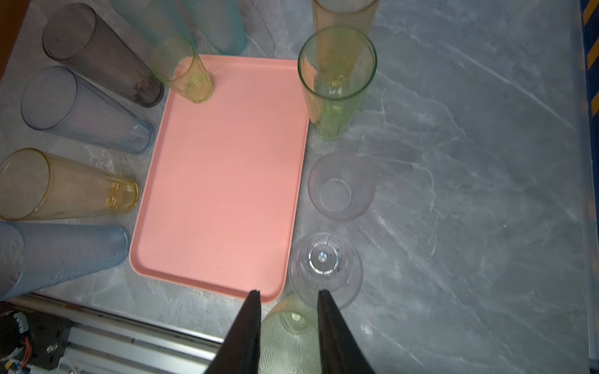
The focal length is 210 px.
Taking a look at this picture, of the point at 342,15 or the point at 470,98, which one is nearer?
the point at 342,15

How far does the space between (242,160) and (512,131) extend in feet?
1.410

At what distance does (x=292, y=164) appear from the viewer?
0.353 meters

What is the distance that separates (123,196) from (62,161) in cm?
9.9

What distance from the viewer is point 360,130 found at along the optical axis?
35.2 cm

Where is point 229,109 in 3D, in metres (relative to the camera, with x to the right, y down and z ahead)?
(-0.117, -0.125, 0.385)

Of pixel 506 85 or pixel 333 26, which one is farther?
pixel 506 85

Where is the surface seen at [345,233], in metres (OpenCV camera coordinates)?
(0.082, 0.074, 0.329)

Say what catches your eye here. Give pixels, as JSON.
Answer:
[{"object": "faint pinkish glass", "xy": [341, 188]}, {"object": "clear glass", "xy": [326, 268]}, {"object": "pale green glass", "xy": [292, 327]}]

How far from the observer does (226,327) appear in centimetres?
32.7

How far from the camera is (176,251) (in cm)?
35.5

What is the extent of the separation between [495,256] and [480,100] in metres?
0.225

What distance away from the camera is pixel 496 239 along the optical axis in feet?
0.990

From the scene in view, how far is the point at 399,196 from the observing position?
0.328 meters

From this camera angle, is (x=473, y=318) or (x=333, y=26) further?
(x=473, y=318)

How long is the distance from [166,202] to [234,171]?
132mm

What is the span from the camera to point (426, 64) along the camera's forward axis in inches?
14.06

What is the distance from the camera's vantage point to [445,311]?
0.295 metres
